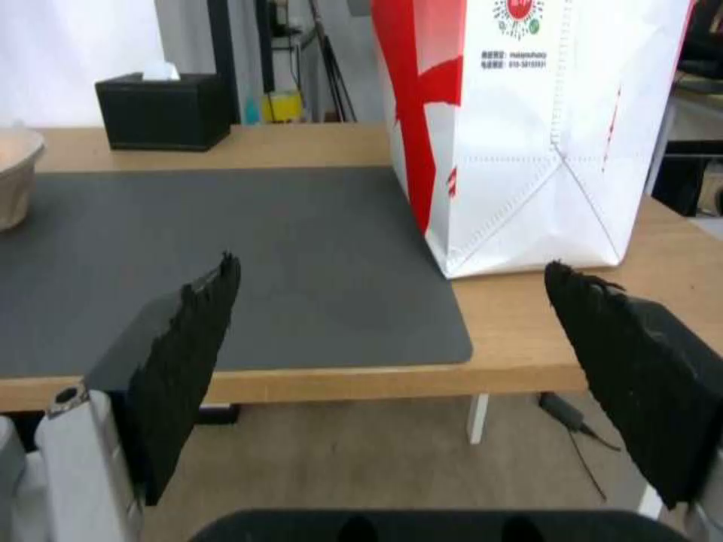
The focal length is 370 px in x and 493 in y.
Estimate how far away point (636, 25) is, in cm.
31.5
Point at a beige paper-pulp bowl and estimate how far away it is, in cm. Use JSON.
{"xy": [13, 176], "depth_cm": 42.5}
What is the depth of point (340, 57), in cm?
307.0
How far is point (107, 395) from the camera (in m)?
0.070
